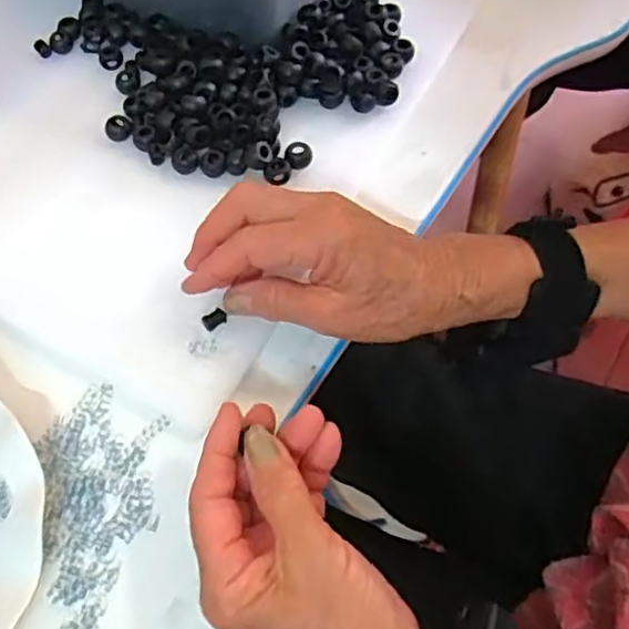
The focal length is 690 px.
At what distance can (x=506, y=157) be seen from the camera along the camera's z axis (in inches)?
34.10

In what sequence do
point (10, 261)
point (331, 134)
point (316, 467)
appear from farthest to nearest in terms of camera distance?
point (331, 134) → point (10, 261) → point (316, 467)

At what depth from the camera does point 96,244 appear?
425mm

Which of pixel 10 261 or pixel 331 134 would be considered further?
pixel 331 134

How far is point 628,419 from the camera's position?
1.700 feet

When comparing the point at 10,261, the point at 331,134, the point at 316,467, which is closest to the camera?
the point at 316,467

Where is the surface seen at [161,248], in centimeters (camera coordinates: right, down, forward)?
(-9.7, -4.2, 41.8)

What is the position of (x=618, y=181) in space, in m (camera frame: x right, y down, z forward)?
(0.541, -0.247, 1.327)

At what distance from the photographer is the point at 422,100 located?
0.488 metres

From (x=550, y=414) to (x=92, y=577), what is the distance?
1.104 feet

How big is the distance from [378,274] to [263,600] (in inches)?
6.19

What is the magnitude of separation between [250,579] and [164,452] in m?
0.098

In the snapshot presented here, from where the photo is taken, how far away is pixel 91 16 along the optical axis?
0.500 metres

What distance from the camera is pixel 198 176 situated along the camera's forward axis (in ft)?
1.448

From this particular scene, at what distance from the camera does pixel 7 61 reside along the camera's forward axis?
0.493 metres

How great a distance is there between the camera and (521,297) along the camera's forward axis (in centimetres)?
36.2

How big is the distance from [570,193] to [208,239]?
107.3 centimetres

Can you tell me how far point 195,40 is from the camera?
47.4 centimetres

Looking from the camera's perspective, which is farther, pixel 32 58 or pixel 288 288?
pixel 32 58

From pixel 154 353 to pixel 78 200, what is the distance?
13.2 centimetres

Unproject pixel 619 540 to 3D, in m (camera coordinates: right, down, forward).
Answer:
(0.156, 0.117, 0.391)

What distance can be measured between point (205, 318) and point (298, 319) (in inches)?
2.36
